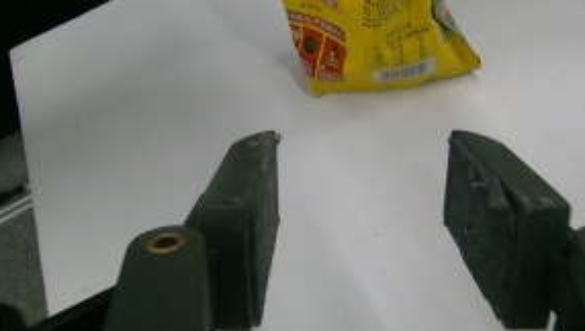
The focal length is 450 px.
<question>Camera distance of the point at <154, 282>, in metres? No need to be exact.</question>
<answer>0.06</answer>
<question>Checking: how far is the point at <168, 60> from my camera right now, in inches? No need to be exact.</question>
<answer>13</answer>
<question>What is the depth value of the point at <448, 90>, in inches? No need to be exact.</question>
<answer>10</answer>
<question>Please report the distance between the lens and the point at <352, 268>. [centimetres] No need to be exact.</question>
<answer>20</answer>
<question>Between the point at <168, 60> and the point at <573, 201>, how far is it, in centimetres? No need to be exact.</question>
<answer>27</answer>
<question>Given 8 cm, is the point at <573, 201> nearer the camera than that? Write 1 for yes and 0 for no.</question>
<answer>0</answer>
